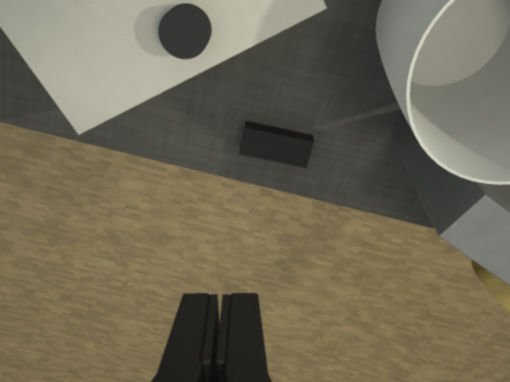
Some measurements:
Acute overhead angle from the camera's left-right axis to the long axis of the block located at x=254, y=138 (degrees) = 12
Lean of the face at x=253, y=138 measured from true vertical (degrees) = 90
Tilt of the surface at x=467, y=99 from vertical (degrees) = 5
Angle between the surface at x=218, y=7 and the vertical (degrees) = 90
